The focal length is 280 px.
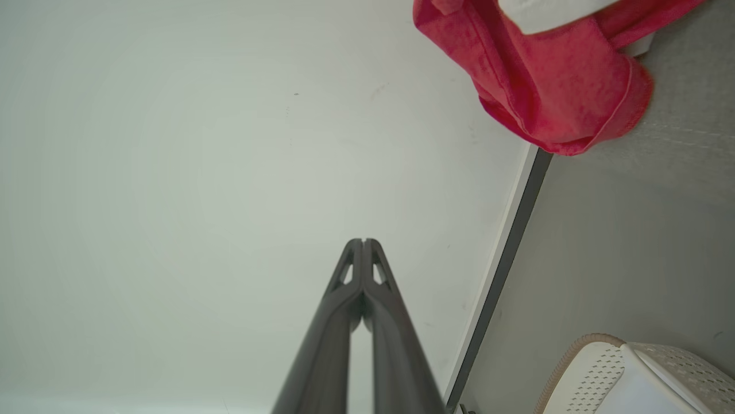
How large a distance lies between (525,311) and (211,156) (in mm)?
863

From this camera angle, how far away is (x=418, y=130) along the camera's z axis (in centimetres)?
60.5

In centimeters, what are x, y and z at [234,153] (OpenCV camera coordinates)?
(-28.8, -16.6, 60.7)

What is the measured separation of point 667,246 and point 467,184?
366 millimetres

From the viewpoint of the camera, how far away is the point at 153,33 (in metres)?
0.502

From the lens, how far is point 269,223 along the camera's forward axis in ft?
2.235

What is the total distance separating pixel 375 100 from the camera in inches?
22.65

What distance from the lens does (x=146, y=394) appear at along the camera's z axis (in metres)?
0.919

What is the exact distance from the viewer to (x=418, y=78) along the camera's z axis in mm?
561

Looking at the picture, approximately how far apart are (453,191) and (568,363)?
40.3 centimetres

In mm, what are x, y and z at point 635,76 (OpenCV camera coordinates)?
(140, -80, 137)

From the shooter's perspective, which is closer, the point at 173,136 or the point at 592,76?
the point at 592,76

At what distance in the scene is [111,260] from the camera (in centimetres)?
69.7

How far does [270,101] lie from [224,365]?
79.7 centimetres

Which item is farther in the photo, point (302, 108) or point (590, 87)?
point (302, 108)

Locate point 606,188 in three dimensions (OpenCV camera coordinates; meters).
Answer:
(0.465, -0.081, 0.524)

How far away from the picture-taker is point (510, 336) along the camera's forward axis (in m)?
0.784

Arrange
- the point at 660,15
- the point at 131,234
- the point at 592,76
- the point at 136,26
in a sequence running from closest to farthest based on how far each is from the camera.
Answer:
1. the point at 660,15
2. the point at 592,76
3. the point at 136,26
4. the point at 131,234

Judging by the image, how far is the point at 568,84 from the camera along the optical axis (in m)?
0.155

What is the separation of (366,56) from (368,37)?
0.031m

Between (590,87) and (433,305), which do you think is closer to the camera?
(590,87)

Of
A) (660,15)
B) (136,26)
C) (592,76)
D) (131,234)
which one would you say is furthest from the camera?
(131,234)

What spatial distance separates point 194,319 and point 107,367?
387 mm
